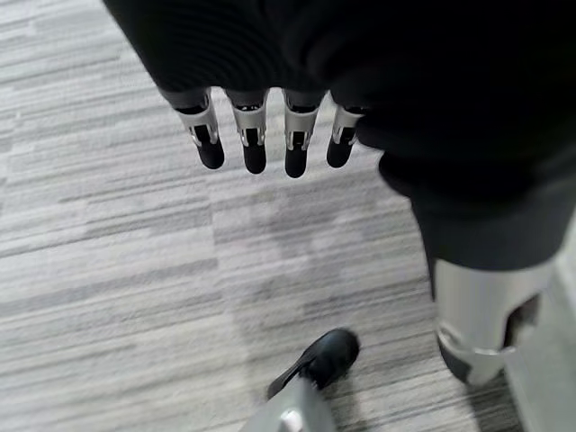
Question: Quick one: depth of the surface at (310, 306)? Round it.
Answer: about 55 centimeters

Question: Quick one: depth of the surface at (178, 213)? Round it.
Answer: about 62 centimeters

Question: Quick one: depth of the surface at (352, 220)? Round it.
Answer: about 60 centimeters

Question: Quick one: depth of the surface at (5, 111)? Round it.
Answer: about 75 centimeters

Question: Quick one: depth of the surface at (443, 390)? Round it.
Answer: about 49 centimeters

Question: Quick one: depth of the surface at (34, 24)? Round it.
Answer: about 89 centimeters

